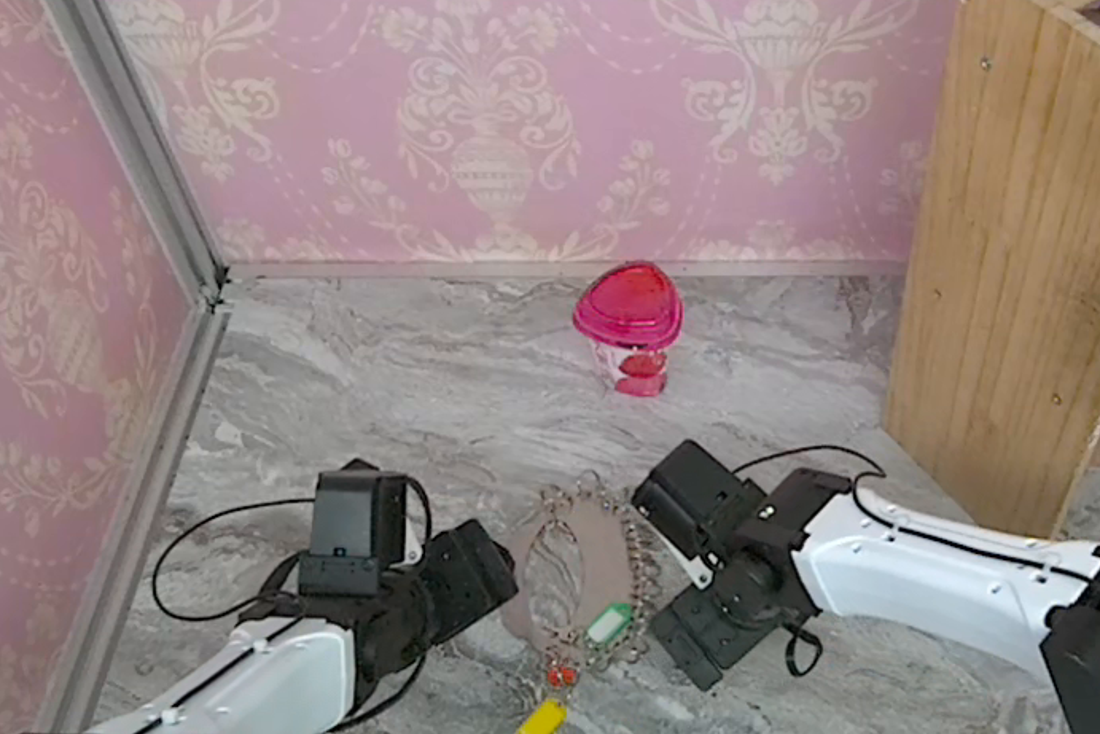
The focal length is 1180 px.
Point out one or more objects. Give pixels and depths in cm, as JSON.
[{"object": "wooden shelf", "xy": [1091, 233], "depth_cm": 75.4}]
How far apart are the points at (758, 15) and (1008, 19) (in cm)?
35.8
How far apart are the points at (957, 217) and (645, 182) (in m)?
0.413
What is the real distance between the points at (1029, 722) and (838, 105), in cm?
57.7
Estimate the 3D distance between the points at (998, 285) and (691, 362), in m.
0.384
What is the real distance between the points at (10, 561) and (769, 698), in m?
0.614
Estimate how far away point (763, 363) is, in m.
1.162
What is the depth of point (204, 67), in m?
1.087
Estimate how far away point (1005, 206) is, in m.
0.811
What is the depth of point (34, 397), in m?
0.974
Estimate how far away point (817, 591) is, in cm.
69.1
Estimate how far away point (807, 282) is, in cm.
123.0
